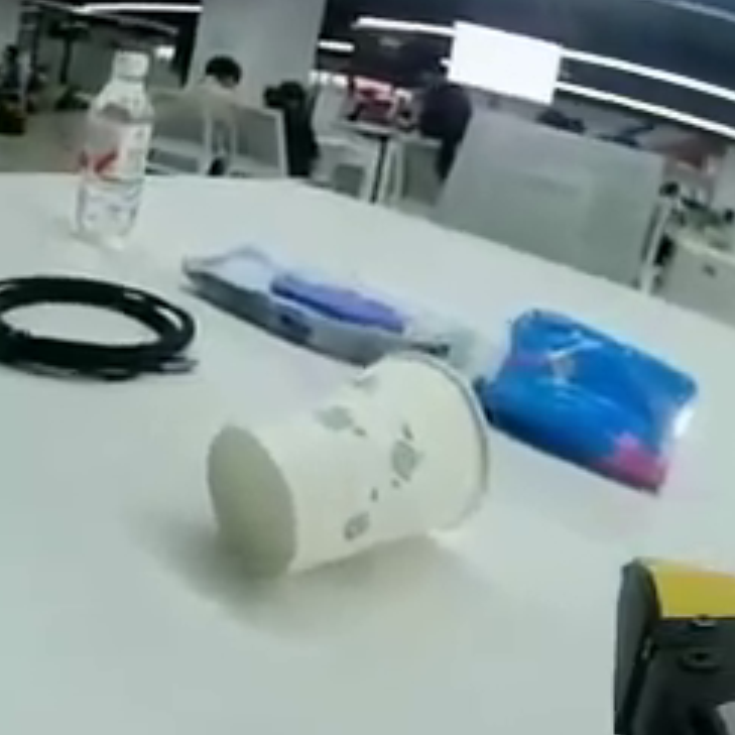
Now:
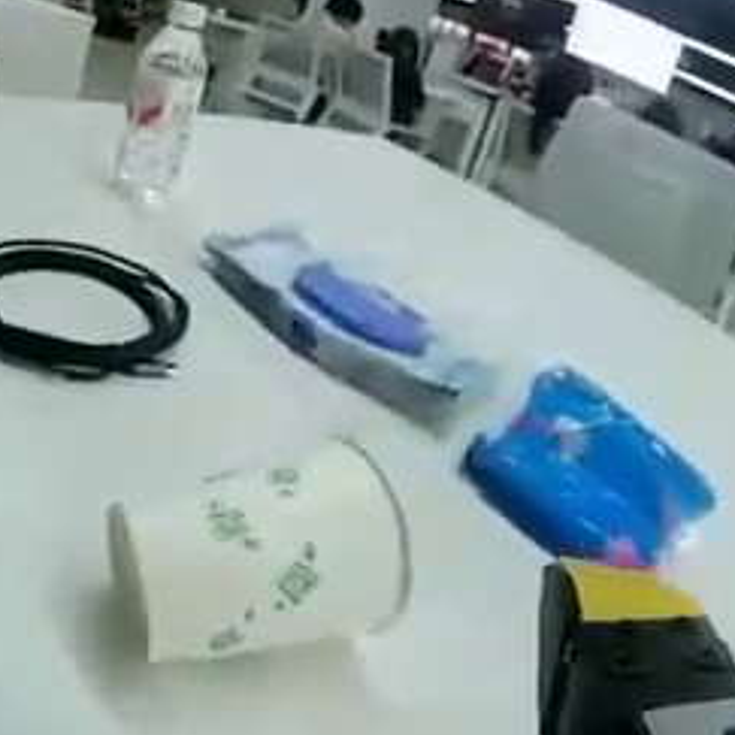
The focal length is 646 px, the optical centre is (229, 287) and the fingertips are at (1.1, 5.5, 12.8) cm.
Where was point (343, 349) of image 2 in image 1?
[336, 331]
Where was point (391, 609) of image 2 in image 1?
[476, 488]
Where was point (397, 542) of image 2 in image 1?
[476, 429]
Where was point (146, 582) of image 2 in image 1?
[285, 475]
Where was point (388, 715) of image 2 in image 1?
[476, 594]
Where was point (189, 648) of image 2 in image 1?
[319, 541]
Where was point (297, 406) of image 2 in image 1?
[308, 382]
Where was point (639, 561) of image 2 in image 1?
[645, 453]
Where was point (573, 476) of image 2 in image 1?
[568, 393]
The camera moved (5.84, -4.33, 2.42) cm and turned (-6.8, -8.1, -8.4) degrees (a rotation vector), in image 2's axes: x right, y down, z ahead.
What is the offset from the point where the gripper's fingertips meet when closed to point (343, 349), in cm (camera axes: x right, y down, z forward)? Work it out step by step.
In image 1: (336, 331)
Lens distortion: small
With the camera's turn undone = (336, 331) rotated by (6.8, 8.1, 8.4) degrees = (430, 277)
Disparity in x = 430 - 343 = 87 px
Pixels from centre = 430 - 229 = 201 px
Depth = (focal length * move right - pixels from centre * move ahead) / disparity = (646 * 5.84 - 201 * 2.42) / 87 = (3772.64 - 486.42) / 87 = 3286.22 / 87 = 37.8 cm
Right of the camera = (x - centre x) * depth / focal length = (343 - 229) * 37.8 / 646 = 6.7 cm
Down from the camera = (y - centre y) * depth / focal length = (349 - 287) * 37.8 / 646 = 3.6 cm
Offset = (right, down, depth) - fingertips = (6.7, 3.6, 37.8) - (1.1, 5.5, 12.8) = (5.6, -1.9, 25.0) cm
Between the fingers? no
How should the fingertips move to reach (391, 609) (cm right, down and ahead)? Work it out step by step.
In image 1: (476, 488)
Lens distortion: large, but it has little effect on this depth
With the camera's turn undone = (476, 488) rotated by (6.8, 8.1, 8.4) degrees = (548, 458)
Disparity in x = 548 - 391 = 157 px
Pixels from centre = 548 - 229 = 319 px
Depth = (focal length * move right - pixels from centre * move ahead) / disparity = (646 * 5.84 - 319 * 2.42) / 157 = (3772.64 - 771.98) / 157 = 3000.66 / 157 = 19.1 cm
Right of the camera: about 5.4 cm
Down from the camera: about 10.7 cm
Offset = (right, down, depth) - fingertips = (5.4, 10.7, 19.1) - (1.1, 5.5, 12.8) = (4.3, 5.2, 6.3) cm
Between the fingers? no
